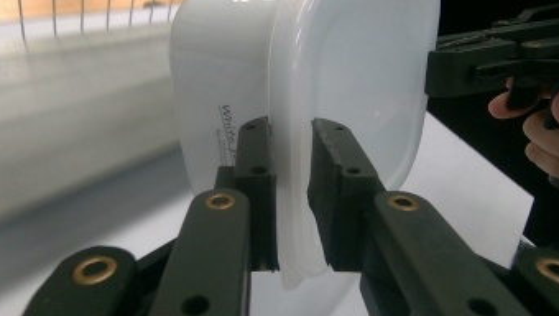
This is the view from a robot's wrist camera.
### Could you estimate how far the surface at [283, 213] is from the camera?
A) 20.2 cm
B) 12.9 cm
B

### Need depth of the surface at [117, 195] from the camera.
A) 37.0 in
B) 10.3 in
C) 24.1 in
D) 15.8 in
B

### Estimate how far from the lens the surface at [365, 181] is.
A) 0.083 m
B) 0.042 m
A

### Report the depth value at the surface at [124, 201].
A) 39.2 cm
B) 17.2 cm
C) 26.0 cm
C

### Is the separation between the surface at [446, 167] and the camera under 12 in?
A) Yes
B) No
B

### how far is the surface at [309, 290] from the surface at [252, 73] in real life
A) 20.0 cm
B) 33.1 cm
A

